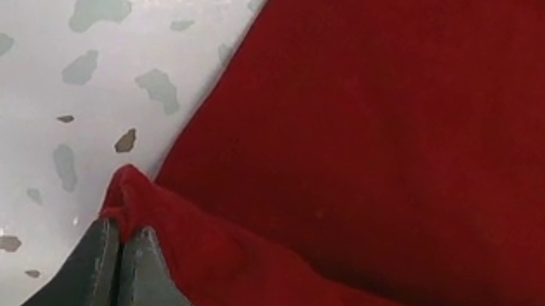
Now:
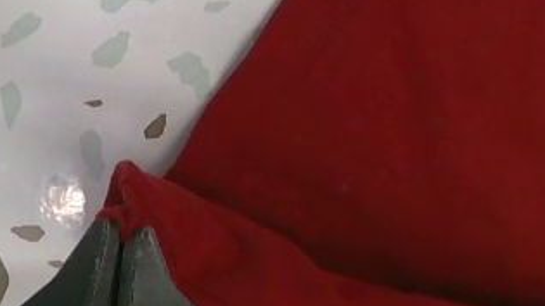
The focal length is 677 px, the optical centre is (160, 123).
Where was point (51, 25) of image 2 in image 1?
[22, 44]
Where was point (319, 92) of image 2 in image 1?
[285, 107]
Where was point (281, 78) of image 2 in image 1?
[247, 93]
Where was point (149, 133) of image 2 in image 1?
[120, 148]
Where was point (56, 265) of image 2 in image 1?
[33, 274]
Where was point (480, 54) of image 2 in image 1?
[448, 68]
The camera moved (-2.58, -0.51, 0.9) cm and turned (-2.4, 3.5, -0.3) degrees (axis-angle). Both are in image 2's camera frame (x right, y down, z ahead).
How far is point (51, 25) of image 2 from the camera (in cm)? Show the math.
In image 1: (22, 44)
Lens distortion: small
Without the rotation = (22, 44) rotated by (2.4, -3.5, 0.3) degrees = (-22, 13)
Parallax in x = -22 - 51 = -73 px
Pixels from centre = -22 - 160 = -182 px
Depth = (focal length * move right - pixels from centre * move ahead) / parallax = (677 * (-2.58) - (-182) * 0.9) / (-73) = (-1746.66 - (-163.8)) / (-73) = -1582.86 / (-73) = 21.7 cm
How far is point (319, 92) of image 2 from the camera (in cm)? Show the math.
In image 1: (285, 107)
Lens distortion: small
Without the rotation = (285, 107) rotated by (2.4, -3.5, 0.3) degrees = (243, 79)
Parallax in x = 243 - 319 = -76 px
Pixels from centre = 243 - 160 = 83 px
Depth = (focal length * move right - pixels from centre * move ahead) / parallax = (677 * (-2.58) - 83 * 0.9) / (-76) = (-1746.66 - 74.7) / (-76) = -1821.36 / (-76) = 24.0 cm
